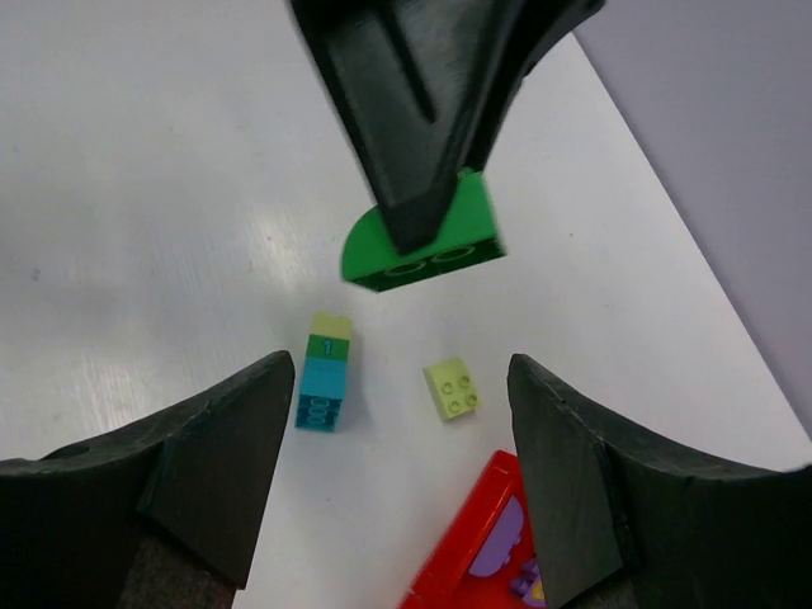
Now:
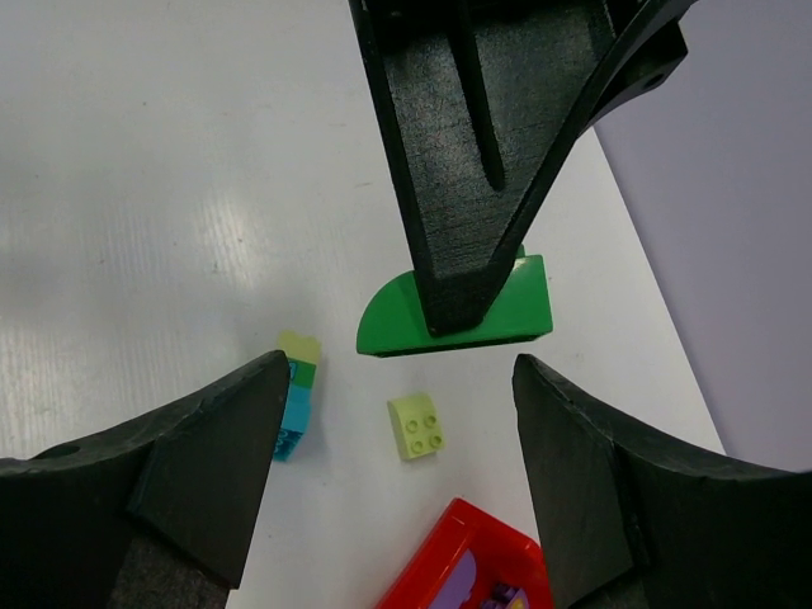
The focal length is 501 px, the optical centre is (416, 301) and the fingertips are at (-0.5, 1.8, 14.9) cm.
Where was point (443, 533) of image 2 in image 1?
[487, 483]
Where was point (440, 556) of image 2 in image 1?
[487, 504]
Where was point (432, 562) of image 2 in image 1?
[478, 510]
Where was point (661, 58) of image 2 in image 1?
out of view
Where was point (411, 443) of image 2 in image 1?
[448, 403]
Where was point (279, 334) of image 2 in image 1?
[313, 317]
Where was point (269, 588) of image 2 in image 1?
[331, 546]
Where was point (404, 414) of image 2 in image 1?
[438, 377]
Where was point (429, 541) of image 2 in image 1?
[475, 491]
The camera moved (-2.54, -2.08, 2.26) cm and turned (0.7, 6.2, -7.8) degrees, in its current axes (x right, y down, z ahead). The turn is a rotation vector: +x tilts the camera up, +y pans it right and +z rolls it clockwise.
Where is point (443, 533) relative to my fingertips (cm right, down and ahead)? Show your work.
In image 1: (487, 483)
Lens distortion: small
With the camera's turn undone = (487, 483) rotated by (-0.7, -6.2, 7.8) degrees = (407, 493)
Parallax in y = 493 − 533 = -40 px
Pixels from centre = 493 − 301 = 192 px
Depth = (focal length × move down − pixels from centre × move ahead) / parallax = (501 × (-2.08) − 192 × 2.26) / (-40) = (-1042.08 − 433.92) / (-40) = -1476 / (-40) = 36.9 cm
Right of the camera ≈ 2.0 cm
Down from the camera ≈ 17.2 cm
Offset = (right, down, depth) − fingertips = (2.0, 17.2, 36.9) − (-0.5, 1.8, 14.9) = (2.5, 15.4, 22.0) cm
Between the fingers? no
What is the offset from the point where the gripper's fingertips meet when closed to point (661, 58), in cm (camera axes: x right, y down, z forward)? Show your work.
In image 1: out of view, so can't triangulate
Depth ≈ 14.7 cm
Right of the camera = (x − centre x) × depth / focal length = (661 − 416) × 14.7 / 501 = 7.2 cm
Down from the camera = (y − centre y) × depth / focal length = (58 − 301) × 14.7 / 501 = -7.1 cm
Offset = (right, down, depth) − fingertips = (7.2, -7.1, 14.7) − (-0.5, 1.8, 14.9) = (7.7, -8.9, -0.2) cm
Between the fingers? no
